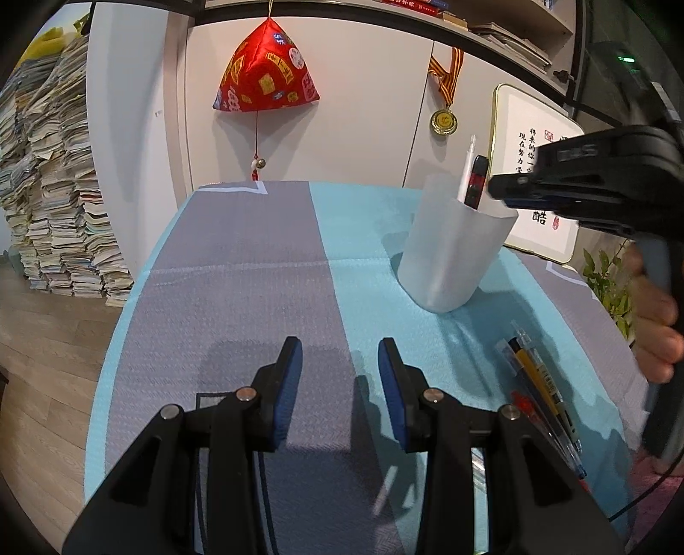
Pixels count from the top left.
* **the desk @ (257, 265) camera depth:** 220 millimeters
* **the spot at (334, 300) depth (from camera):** 203 millimeters
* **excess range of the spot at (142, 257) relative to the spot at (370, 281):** 335 millimeters
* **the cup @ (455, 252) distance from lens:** 167 millimeters
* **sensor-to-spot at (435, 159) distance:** 575 millimeters
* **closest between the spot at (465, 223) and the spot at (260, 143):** the spot at (465, 223)
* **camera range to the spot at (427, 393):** 79 millimeters
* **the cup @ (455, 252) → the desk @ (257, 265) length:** 161 millimeters
